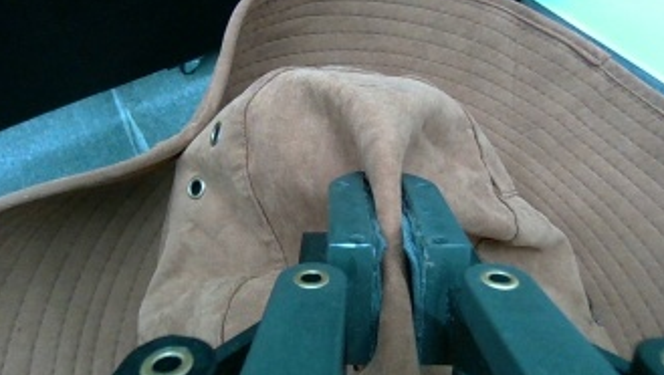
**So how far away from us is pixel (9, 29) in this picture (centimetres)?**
96.9

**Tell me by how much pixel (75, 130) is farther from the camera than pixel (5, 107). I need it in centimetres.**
20.5

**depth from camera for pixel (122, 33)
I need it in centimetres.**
114.3

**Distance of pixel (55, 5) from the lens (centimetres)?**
98.9

